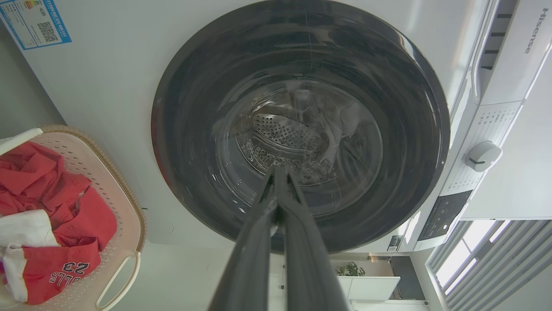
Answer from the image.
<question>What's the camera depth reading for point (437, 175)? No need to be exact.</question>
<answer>13 in</answer>
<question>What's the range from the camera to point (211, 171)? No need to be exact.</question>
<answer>16 in</answer>
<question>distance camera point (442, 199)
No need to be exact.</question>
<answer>16 in</answer>
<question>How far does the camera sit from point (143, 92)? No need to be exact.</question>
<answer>13 in</answer>
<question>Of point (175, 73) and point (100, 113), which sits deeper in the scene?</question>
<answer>Point (100, 113)</answer>
